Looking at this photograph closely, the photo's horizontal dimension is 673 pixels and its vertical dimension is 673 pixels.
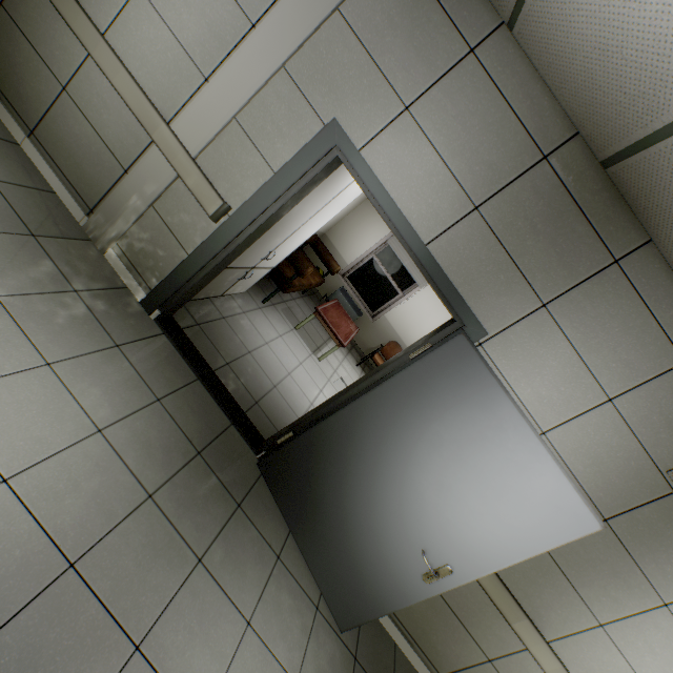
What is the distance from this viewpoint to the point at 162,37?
2486 mm

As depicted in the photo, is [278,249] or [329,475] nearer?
[329,475]

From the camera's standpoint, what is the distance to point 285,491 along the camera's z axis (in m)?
2.81

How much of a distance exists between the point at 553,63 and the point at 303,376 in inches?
154

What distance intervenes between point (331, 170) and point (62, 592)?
9.49 feet

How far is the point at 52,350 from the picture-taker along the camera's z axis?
2.08m

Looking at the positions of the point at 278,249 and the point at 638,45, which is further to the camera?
the point at 278,249

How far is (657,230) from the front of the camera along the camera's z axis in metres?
2.00

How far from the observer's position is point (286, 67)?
2.36 meters

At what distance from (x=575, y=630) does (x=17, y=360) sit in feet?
14.6

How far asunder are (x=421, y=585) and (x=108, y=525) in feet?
6.77

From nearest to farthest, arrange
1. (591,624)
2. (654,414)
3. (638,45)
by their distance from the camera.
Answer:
(638,45), (654,414), (591,624)

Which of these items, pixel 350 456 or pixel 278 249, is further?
pixel 278 249

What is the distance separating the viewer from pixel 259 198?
255 centimetres

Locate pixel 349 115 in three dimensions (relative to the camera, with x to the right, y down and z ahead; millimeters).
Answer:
(91, -1538, 2338)

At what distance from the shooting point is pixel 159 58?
2.52m

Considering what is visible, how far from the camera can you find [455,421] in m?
2.36

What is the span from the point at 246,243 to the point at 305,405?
7.49 ft

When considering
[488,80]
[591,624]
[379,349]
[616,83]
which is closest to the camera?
[616,83]

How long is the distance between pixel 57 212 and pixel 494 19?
11.4 feet

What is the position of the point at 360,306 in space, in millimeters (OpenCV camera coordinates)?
(536, -679, 7621)

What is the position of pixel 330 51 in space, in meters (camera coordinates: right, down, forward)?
(-0.04, -1.94, 2.29)

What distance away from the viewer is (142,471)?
2104 mm
